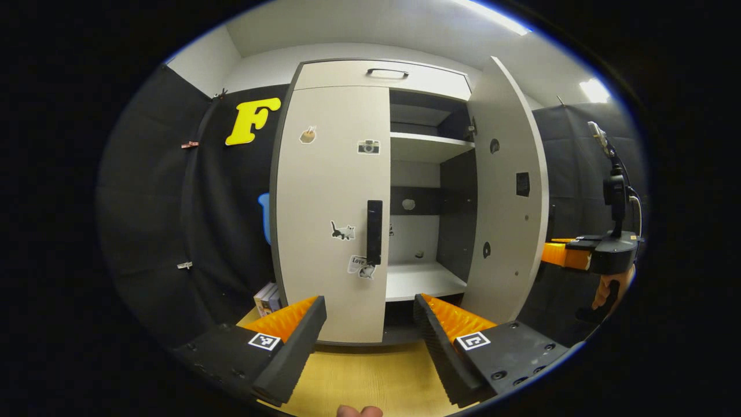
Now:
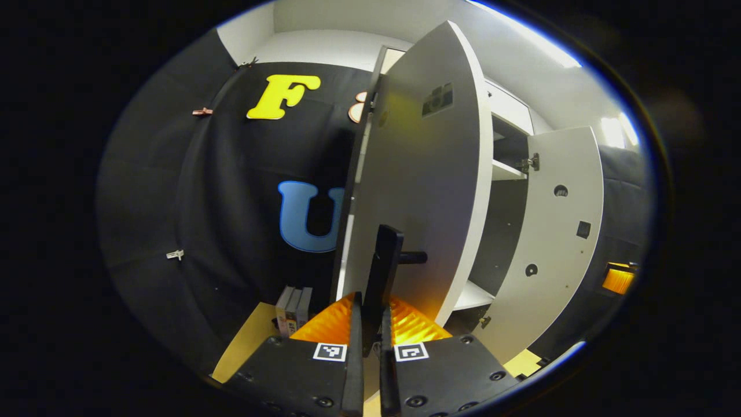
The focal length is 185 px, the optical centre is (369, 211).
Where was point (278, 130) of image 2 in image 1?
[252, 152]
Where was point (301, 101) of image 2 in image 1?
[266, 122]
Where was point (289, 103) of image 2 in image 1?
[257, 126]
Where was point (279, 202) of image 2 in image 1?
[261, 212]
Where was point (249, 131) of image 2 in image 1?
[230, 156]
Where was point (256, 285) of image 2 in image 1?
[252, 287]
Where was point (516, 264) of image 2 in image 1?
[477, 244]
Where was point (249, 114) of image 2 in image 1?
[227, 142]
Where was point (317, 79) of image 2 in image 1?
[277, 100]
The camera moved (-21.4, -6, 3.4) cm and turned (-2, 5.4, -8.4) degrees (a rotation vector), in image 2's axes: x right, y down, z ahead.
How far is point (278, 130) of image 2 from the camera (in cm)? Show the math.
Match in image 1: (252, 152)
Lens distortion: too large to triangulate
Depth by eye ≈ 64.3 cm
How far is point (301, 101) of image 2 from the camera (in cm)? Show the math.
Match in image 1: (266, 122)
Lens distortion: too large to triangulate
Depth by eye ≈ 64.9 cm
